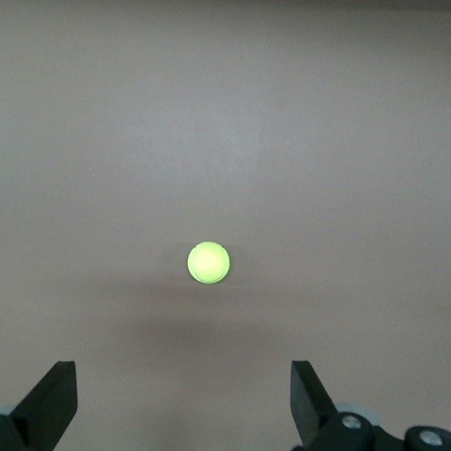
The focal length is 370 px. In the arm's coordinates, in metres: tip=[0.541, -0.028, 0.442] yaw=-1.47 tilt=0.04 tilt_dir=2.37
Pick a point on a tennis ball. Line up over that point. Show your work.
Tennis ball: at (208, 258)
Where the gripper would land: (209, 236)
Gap right in the picture ≈ -0.002 m
Gap up in the picture ≈ -0.027 m
Picture right, in the arm's axes = (cos(yaw), sin(yaw)) = (cos(-1.47), sin(-1.47)) = (0.101, -0.995)
Picture up, in the arm's axes = (-sin(yaw), cos(yaw)) = (0.995, 0.101)
Move = gap right · picture right + gap up · picture up = -0.002 · (0.101, -0.995) + (-0.027) · (0.995, 0.101) = (-0.027, -0.001) m
Target = tip + move = (0.541, -0.028) + (-0.027, -0.001) = (0.514, -0.029) m
Distance to move = √((-0.027)² + (-0.001)²) = 0.027 m
Already lined up (within 0.02 m)? 0.027 ≥ 0.02, so no
